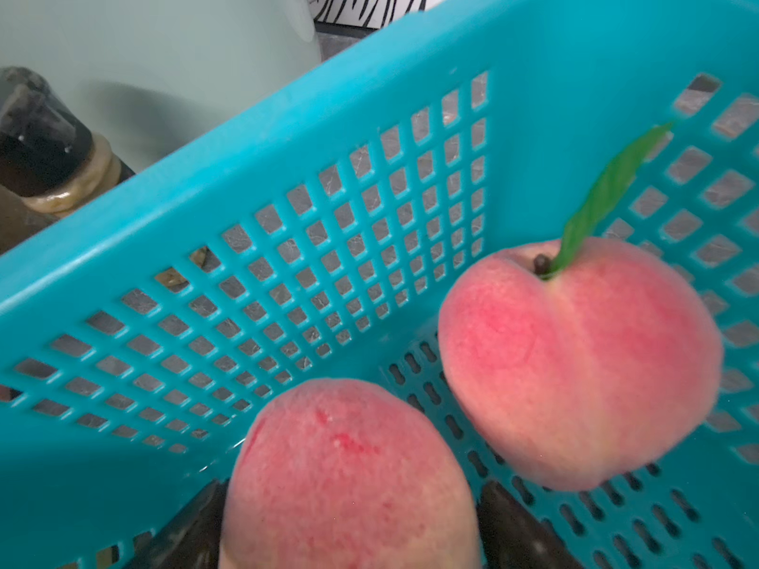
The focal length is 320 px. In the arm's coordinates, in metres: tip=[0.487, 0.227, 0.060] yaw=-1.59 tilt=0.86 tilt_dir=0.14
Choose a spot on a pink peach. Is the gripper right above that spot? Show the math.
Pink peach: pixel (346, 473)
Where the gripper would land: (354, 464)
Error right in the picture ≈ 0.002 m
Error up in the picture ≈ 0.000 m
Picture right, in the arm's axes = (cos(yaw), sin(yaw)) = (cos(-1.59), sin(-1.59)) = (-0.019, -1.000)
Picture up, in the arm's axes = (-sin(yaw), cos(yaw)) = (1.000, -0.019)
Move = error right · picture right + error up · picture up = 0.002 · (-0.019, -1.000) + 0.000 · (1.000, -0.019) = (0.000, -0.002) m
Target = tip + move = (0.487, 0.227) + (0.000, -0.002) = (0.487, 0.225) m
Distance to move = √(0.000² + (-0.002)²) = 0.002 m
Lined up (within 0.02 m)? 0.002 < 0.02, so yes
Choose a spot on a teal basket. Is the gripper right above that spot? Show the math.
Teal basket: pixel (201, 196)
Where the gripper would land: (354, 464)
Error right in the picture ≈ -0.031 m
Error up in the picture ≈ 0.059 m
Picture right, in the arm's axes = (cos(yaw), sin(yaw)) = (cos(-1.59), sin(-1.59)) = (-0.019, -1.000)
Picture up, in the arm's axes = (-sin(yaw), cos(yaw)) = (1.000, -0.019)
Move = error right · picture right + error up · picture up = -0.031 · (-0.019, -1.000) + 0.059 · (1.000, -0.019) = (0.060, 0.030) m
Target = tip + move = (0.487, 0.227) + (0.060, 0.030) = (0.547, 0.257) m
Distance to move = √(0.060² + 0.030²) = 0.067 m
Lined up (within 0.02 m)? 0.067 ≥ 0.02, so no
